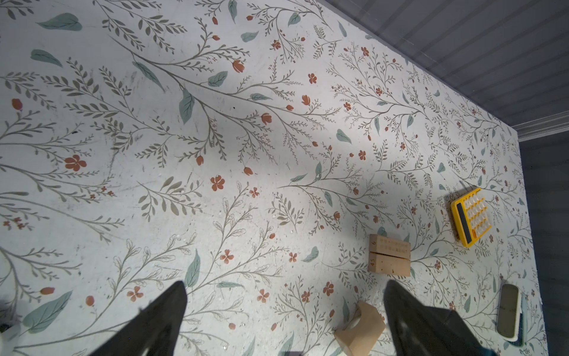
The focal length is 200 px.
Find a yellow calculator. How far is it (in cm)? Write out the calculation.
Pixel: (469, 208)
Edges: (462, 196), (480, 237)
Size in pixels = sqrt((480 - 462)^2 + (237 - 196)^2) = 45 px
Physical size: about 8.9 cm
Depth = focal length * physical size / size in pixels = 200 * 8.9 / 45 = 39.6 cm
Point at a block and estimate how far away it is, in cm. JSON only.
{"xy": [382, 245], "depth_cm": 30.5}
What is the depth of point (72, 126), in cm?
19.0
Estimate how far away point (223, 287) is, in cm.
22.1
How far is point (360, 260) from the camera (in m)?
0.302
